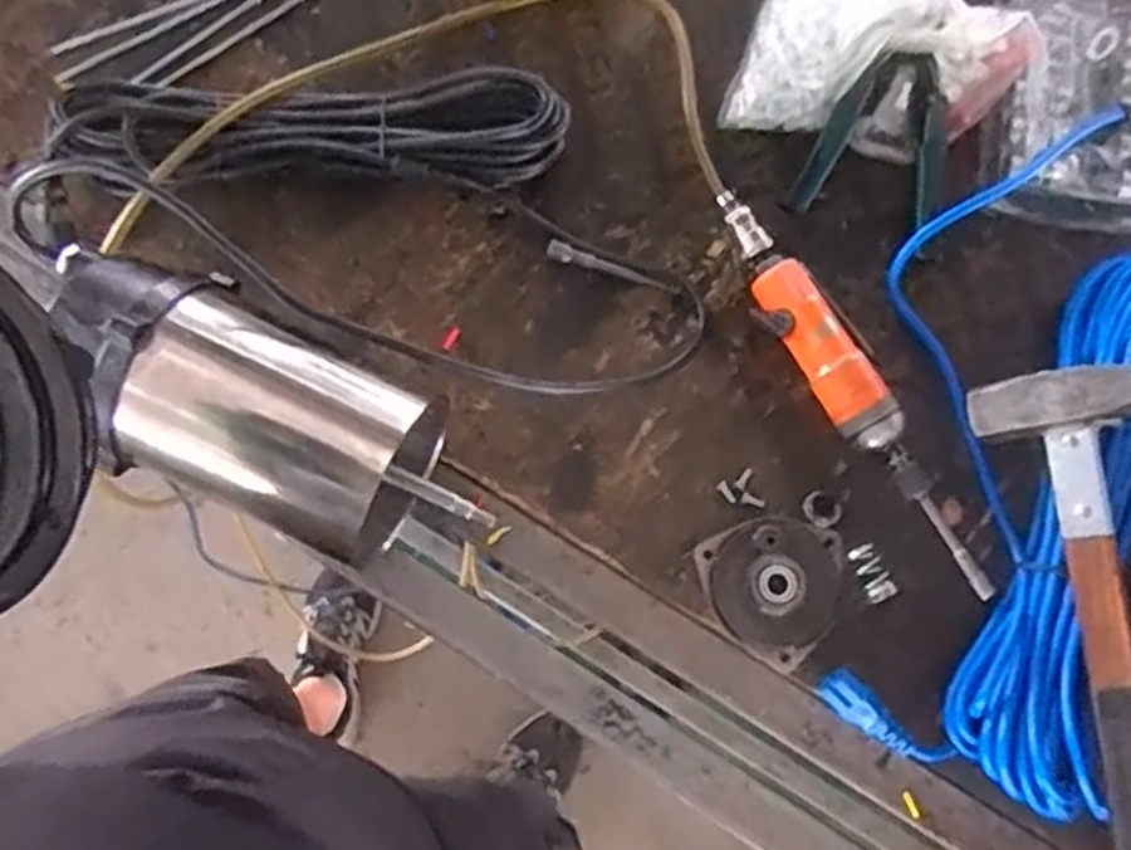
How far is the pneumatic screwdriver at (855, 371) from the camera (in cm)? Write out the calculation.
Edges: (718, 195), (993, 596)
Real span across the view ≈ 33.1 cm
Span in the image = √((993 − 718)² + (596 − 195)²) = 486 px
Focal length ≈ 920 px
Distance = focal length × real span / span in the image = 920 × 33.1 / 486 = 62.7 cm
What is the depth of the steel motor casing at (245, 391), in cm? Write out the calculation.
Edges: (52, 311), (433, 461)
Real span across the view ≈ 25.0 cm
Span in the image = √((433 − 52)² + (461 − 311)²) = 409 px
Distance = focal length × real span / span in the image = 920 × 25.0 / 409 = 56.2 cm
